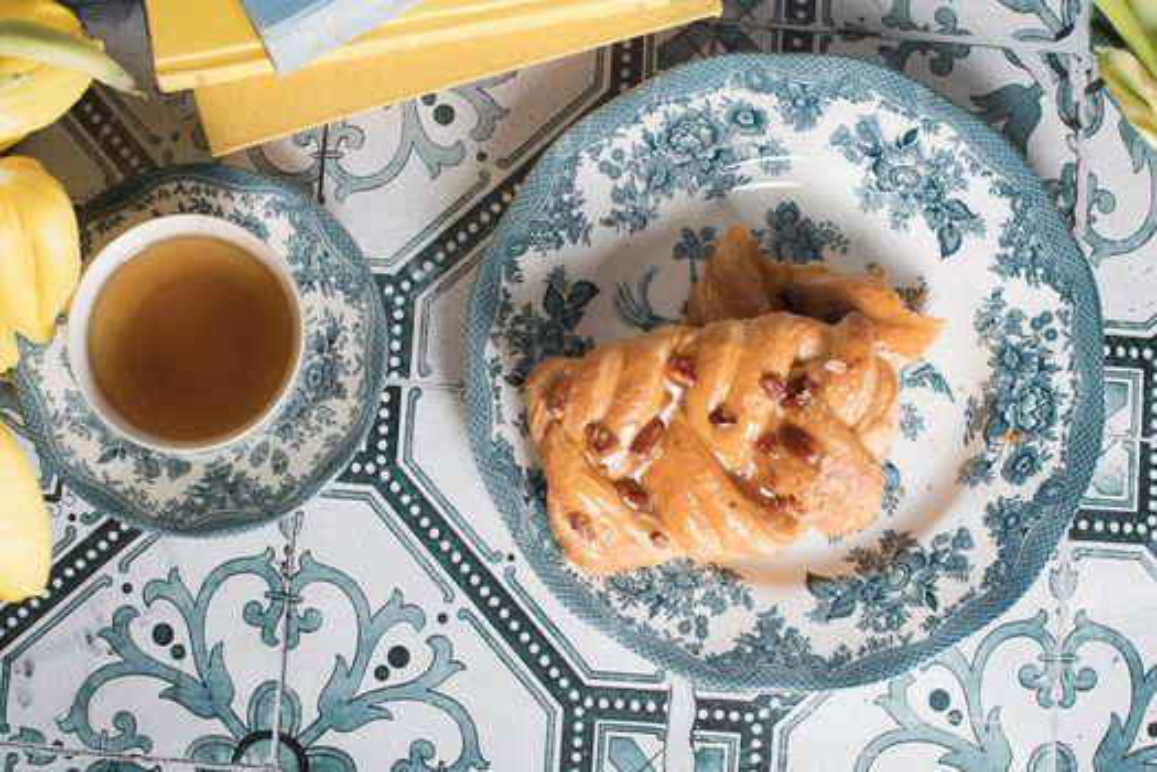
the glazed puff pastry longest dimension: 14.5 cm
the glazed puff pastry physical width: 10.3 cm
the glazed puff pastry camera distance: 87.8 cm
